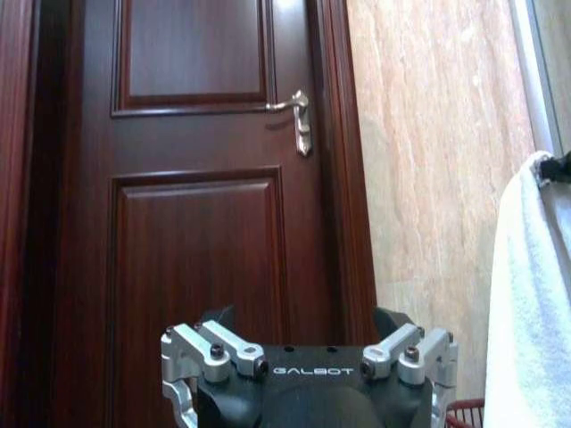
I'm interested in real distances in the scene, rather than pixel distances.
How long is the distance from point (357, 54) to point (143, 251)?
686 mm

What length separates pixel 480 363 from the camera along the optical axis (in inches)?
26.91

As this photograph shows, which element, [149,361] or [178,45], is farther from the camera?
[178,45]

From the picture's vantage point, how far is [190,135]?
2.600 ft

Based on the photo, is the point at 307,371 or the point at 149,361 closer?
the point at 307,371

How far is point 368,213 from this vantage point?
0.707 metres

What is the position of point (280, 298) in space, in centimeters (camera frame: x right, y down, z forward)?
(-2.6, 16.2, 75.9)

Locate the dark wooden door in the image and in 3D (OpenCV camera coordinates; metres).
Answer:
(192, 178), at (-0.265, -0.075, 0.775)

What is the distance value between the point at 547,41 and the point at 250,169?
0.847m

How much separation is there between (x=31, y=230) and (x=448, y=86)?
105.1 cm

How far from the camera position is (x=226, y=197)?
30.73 inches

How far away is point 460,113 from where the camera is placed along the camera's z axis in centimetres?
77.9

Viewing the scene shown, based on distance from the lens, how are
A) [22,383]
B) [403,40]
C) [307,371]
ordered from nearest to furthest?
[307,371]
[22,383]
[403,40]

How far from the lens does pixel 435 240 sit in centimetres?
72.2

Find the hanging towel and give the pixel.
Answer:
[531, 304]

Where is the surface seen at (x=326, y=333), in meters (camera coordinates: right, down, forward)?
(0.093, 0.231, 0.757)

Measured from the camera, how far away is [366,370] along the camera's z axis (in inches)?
5.26

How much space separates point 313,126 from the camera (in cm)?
83.0

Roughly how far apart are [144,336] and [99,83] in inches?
20.79
